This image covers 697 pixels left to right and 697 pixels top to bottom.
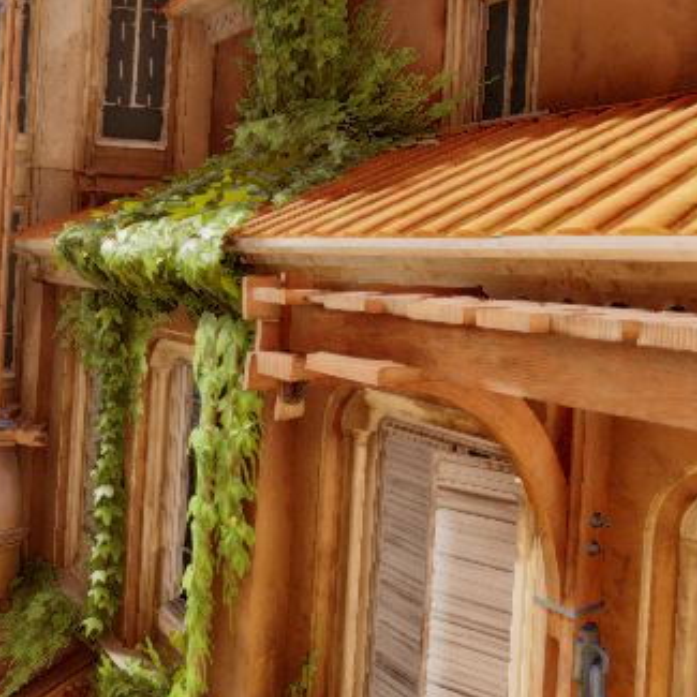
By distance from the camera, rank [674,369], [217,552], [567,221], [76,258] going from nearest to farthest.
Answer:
[674,369] < [567,221] < [217,552] < [76,258]

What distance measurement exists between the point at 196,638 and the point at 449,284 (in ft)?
11.6

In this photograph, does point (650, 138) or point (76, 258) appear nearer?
point (650, 138)

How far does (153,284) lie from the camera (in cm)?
576

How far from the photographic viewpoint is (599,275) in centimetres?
333

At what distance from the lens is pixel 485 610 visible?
4.51 m

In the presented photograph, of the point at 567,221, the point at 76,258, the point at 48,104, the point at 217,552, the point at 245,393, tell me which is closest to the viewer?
the point at 567,221

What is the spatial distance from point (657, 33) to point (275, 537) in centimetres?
497

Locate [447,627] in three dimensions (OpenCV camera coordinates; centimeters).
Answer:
(54, 167, 460)

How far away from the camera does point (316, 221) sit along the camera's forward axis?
4524 millimetres

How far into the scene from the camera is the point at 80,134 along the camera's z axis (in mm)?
9999

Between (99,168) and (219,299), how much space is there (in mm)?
6434

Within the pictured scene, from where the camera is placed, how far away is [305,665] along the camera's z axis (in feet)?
17.7

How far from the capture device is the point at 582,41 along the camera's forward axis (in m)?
6.19

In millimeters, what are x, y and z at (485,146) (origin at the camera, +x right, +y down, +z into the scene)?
(1058, -1645, 5667)

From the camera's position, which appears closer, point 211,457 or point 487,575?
point 487,575

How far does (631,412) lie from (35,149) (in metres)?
10.3

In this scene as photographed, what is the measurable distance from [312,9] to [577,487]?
260 inches

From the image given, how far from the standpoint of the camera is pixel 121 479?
24.9ft

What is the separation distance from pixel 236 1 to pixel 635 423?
28.0 ft

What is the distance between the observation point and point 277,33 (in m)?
8.38

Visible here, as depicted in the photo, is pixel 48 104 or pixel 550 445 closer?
pixel 550 445

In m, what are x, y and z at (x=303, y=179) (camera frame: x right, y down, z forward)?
(-0.43, -1.55, 6.12)
